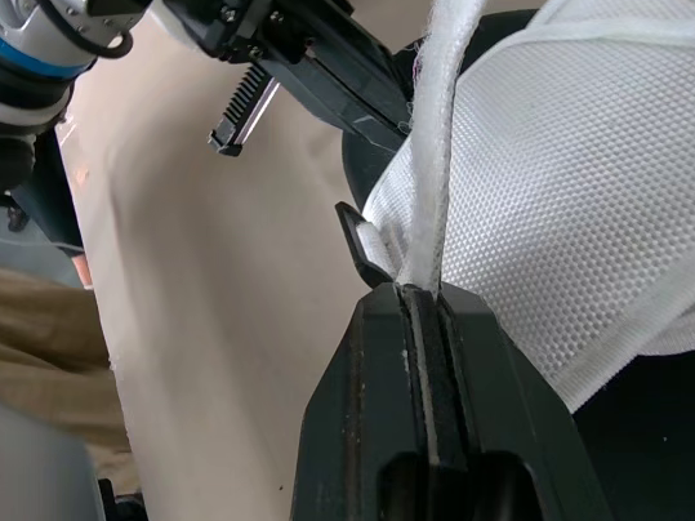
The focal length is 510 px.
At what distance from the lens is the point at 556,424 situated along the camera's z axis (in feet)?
0.198

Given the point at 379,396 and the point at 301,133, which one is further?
the point at 301,133

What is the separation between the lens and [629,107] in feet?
0.397

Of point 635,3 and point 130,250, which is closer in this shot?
point 635,3

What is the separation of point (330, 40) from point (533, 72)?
0.065 m

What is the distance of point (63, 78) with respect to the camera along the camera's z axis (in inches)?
10.04

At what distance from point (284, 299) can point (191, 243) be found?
87 millimetres

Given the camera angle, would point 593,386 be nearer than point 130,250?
Yes

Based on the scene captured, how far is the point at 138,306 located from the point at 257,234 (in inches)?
3.94

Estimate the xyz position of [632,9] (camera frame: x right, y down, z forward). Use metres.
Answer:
(0.079, -0.070, 0.133)

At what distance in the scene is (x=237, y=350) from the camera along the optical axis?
231 millimetres

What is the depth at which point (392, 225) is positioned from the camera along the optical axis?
153mm

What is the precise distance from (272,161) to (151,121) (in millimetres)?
148

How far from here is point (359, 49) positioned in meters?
0.159

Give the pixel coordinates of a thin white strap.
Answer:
(435, 81)

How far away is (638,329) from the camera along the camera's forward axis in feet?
0.333

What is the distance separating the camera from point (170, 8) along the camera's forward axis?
162mm

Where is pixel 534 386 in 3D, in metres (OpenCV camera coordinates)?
(0.024, 0.016, 0.064)
